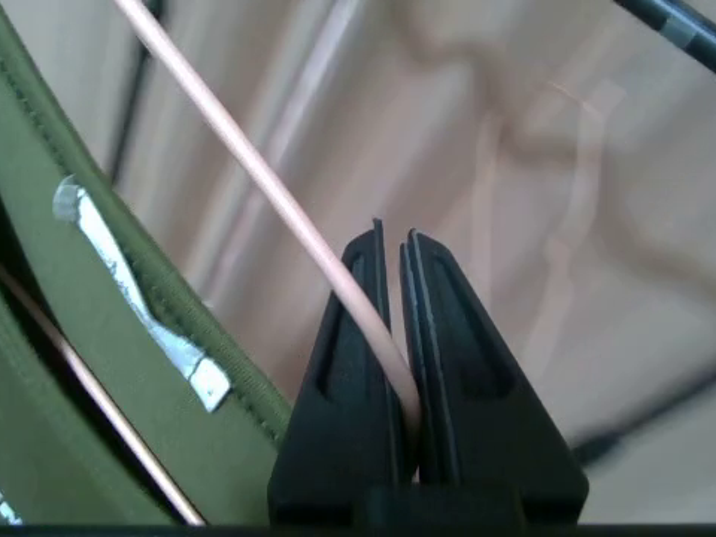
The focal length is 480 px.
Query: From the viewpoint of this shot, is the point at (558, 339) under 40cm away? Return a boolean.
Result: False
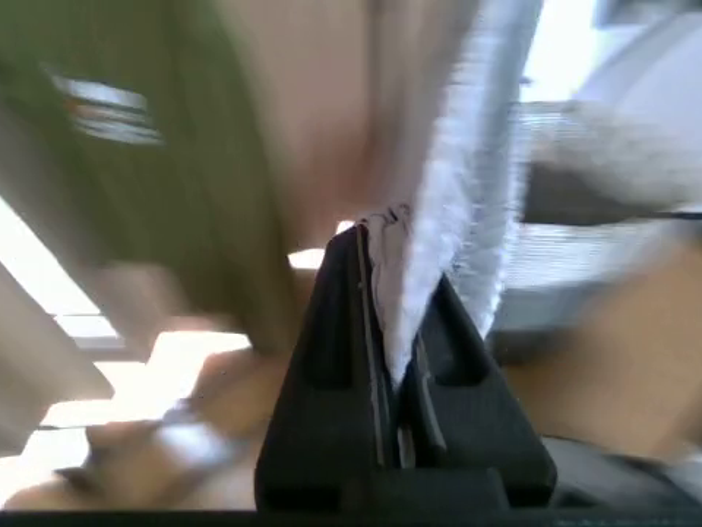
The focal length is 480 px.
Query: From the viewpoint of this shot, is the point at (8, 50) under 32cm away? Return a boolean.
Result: False
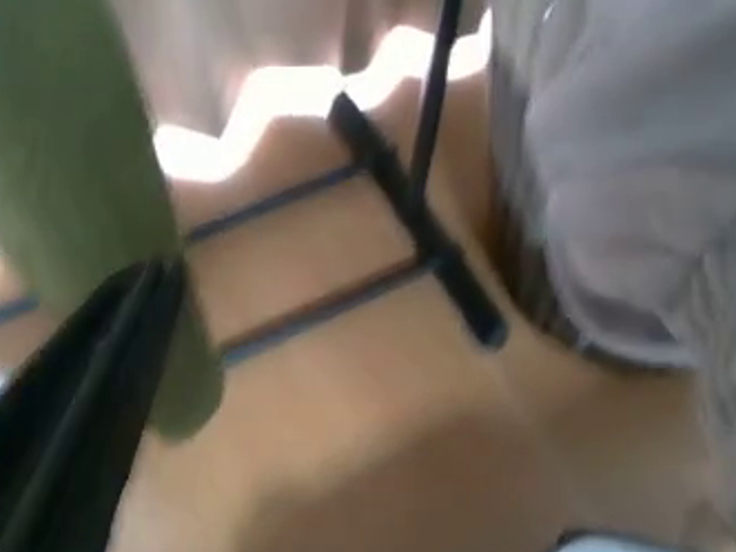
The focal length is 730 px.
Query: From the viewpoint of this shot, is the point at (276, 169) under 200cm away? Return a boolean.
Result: True
